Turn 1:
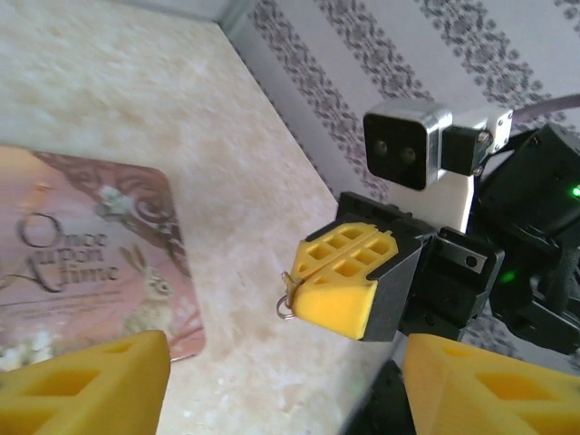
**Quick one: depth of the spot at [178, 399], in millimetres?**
335

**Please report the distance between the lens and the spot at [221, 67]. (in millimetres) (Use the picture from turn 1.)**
680

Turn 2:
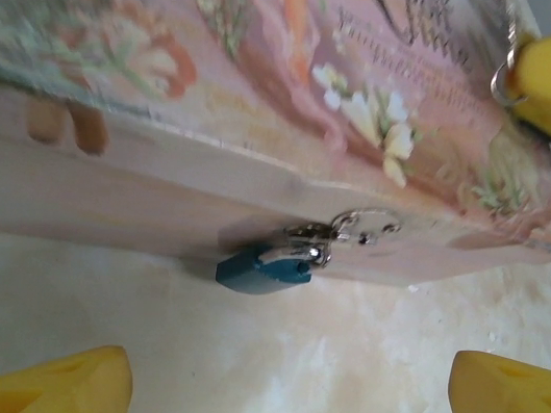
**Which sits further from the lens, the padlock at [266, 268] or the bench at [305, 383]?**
bench

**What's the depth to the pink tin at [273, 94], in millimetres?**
90

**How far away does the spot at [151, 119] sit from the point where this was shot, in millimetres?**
70

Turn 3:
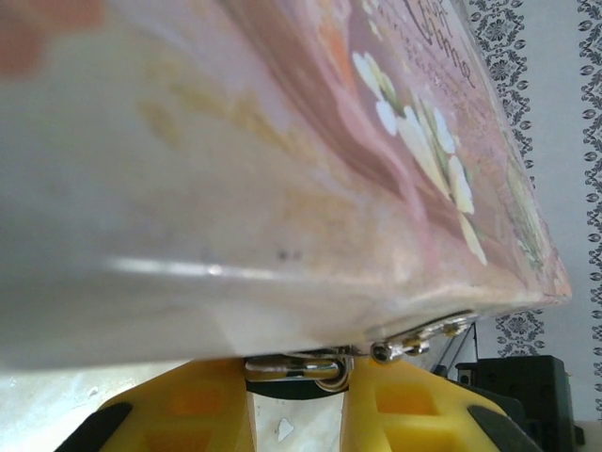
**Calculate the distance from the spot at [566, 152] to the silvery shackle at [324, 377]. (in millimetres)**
626

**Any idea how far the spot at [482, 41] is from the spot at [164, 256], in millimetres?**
690

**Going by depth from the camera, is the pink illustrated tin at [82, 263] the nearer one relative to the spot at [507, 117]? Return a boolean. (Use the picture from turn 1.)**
False

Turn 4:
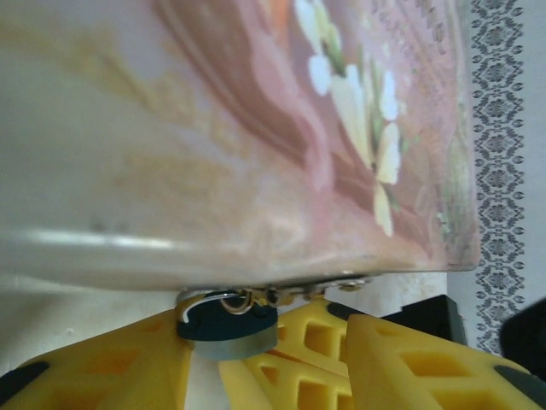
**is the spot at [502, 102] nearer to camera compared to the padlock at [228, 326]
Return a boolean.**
False

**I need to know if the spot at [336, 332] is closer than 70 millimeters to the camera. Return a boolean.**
False

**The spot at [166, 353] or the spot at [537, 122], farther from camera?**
spot at [537, 122]

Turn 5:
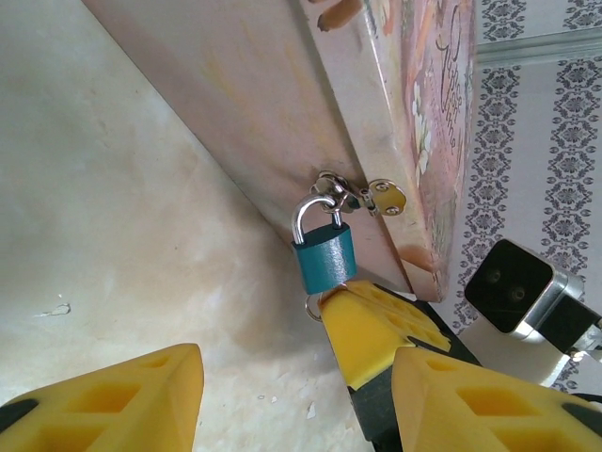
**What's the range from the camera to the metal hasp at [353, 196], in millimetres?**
145

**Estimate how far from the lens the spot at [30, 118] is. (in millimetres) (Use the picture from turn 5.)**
101

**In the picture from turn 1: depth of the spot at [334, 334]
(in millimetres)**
520

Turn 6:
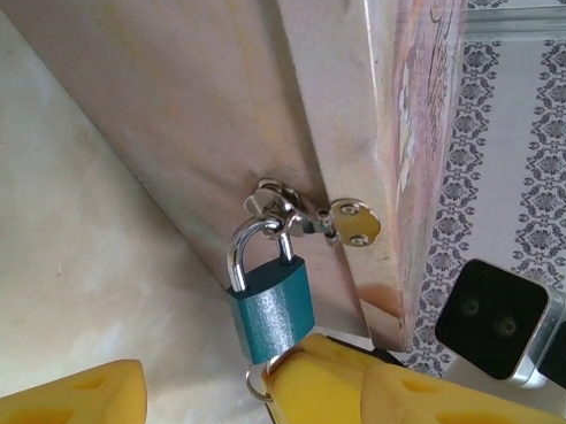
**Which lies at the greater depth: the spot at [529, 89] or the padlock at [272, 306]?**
spot at [529, 89]

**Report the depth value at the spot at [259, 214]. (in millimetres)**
127

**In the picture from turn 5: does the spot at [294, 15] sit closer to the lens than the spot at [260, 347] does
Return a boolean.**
True

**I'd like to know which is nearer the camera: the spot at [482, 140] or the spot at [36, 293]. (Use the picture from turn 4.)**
spot at [36, 293]

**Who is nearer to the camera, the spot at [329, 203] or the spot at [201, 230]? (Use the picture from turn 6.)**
spot at [329, 203]

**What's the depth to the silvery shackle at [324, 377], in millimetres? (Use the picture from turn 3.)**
76

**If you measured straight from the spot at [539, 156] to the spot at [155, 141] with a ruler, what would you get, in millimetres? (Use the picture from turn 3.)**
659

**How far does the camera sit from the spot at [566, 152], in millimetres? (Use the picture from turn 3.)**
540

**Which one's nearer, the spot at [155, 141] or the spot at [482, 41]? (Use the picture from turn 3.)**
spot at [155, 141]

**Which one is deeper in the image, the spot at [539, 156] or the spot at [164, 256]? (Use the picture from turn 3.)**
spot at [539, 156]

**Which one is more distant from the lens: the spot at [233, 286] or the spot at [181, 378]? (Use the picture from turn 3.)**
spot at [181, 378]

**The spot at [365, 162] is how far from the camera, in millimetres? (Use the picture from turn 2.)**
101

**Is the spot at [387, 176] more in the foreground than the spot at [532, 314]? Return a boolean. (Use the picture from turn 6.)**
True

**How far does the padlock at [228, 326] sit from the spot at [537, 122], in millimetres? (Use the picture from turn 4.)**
657

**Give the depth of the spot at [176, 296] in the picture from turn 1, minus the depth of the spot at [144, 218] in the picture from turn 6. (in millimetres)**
133

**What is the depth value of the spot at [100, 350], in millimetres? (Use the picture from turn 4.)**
71

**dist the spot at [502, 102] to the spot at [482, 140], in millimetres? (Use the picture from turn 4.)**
66

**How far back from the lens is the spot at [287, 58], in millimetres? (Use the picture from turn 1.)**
763

